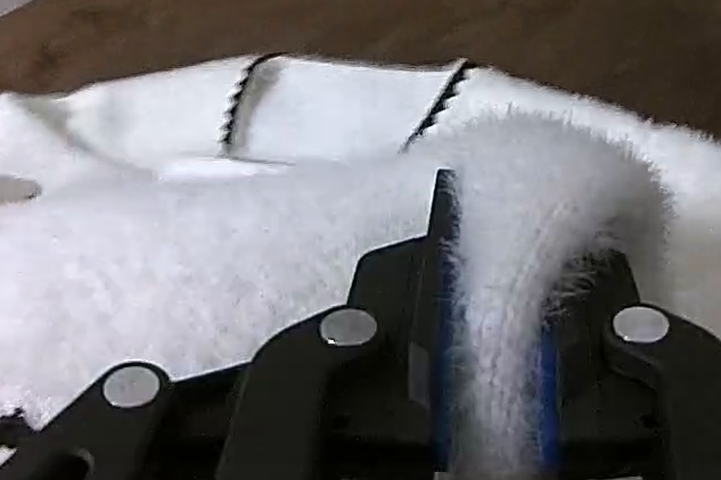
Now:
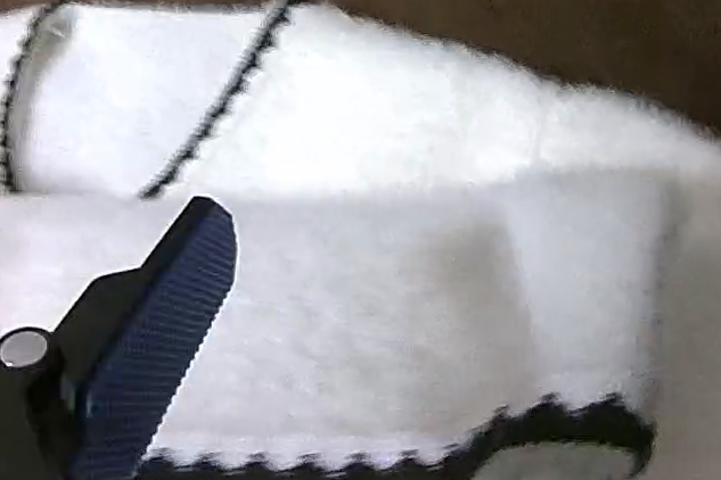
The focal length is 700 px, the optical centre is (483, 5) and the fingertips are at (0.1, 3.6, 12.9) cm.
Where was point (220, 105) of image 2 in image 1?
[415, 136]
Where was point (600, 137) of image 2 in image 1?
[677, 153]
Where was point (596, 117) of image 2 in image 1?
[675, 142]
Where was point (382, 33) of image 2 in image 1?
[537, 89]
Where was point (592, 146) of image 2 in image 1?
[677, 162]
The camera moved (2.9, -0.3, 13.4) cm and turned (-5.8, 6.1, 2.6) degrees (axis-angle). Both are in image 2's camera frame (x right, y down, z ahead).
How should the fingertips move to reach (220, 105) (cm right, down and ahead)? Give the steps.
Match in image 1: (415, 136)
Lens distortion: too large to triangulate
Depth ~ 26.9 cm
Right of the camera ~ -10.7 cm
Down from the camera ~ 4.1 cm
Offset = (right, down, depth) - fingertips = (-10.7, 4.1, 26.9) - (0.1, 3.6, 12.9) = (-10.8, 0.5, 14.0) cm
Would the fingertips close on that exact spot? no
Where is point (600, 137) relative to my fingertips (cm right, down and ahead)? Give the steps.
Match in image 1: (677, 153)
Lens distortion: too large to triangulate
Depth ~ 21.2 cm
Right of the camera = (x - centre x) * depth / focal length = (600 - 483) * 21.2 / 700 = 3.5 cm
Down from the camera = (y - centre y) * depth / focal length = (137 - 5) * 21.2 / 700 = 4.0 cm
Offset = (right, down, depth) - fingertips = (3.5, 4.0, 21.2) - (0.1, 3.6, 12.9) = (3.4, 0.4, 8.3) cm
Would the fingertips close on that exact spot? no
